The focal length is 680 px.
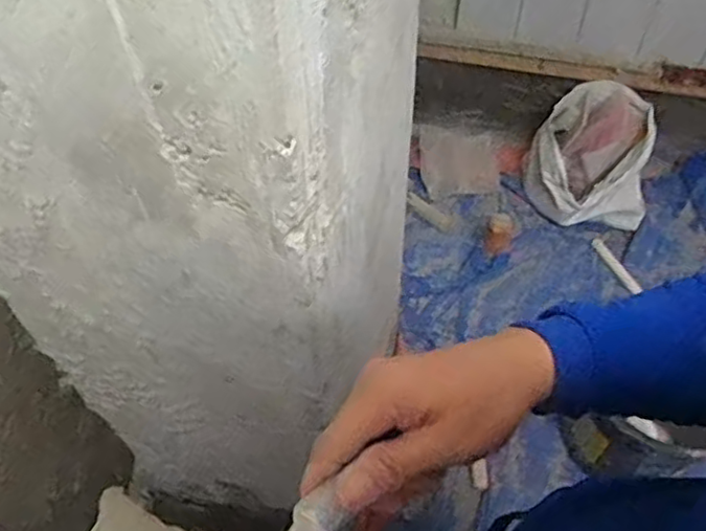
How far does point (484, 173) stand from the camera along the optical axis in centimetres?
209.1

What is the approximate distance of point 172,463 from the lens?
39.44 inches

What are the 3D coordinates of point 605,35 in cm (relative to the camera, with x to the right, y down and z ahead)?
(62.9, -57.4, 171.7)

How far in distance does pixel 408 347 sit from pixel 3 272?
1.166 metres

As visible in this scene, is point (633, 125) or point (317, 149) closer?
point (317, 149)

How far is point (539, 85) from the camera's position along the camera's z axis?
6.191 ft

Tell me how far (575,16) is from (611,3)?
86 mm

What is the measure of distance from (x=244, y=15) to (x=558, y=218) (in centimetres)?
166.9

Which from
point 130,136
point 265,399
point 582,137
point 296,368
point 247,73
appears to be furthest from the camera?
point 582,137

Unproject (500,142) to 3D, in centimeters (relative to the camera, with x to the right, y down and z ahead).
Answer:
(43.6, -36.2, 202.6)

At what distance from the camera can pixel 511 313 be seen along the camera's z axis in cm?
174.7

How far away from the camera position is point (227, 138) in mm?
394

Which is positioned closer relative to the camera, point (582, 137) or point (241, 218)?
point (241, 218)

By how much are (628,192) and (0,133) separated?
1650mm

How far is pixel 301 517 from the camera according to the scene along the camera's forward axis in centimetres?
32.8

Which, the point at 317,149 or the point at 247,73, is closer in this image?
the point at 247,73

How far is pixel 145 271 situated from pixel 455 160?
164.4 cm

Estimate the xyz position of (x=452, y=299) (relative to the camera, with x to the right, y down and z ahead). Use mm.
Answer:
(254, 86, 1743)

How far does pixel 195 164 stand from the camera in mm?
423

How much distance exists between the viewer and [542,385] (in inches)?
14.43

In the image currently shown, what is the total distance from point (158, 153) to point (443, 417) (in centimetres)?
23.6

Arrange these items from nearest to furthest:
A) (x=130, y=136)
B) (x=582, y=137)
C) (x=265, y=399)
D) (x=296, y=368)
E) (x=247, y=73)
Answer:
1. (x=247, y=73)
2. (x=130, y=136)
3. (x=296, y=368)
4. (x=265, y=399)
5. (x=582, y=137)

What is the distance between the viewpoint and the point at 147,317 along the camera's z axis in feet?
1.998
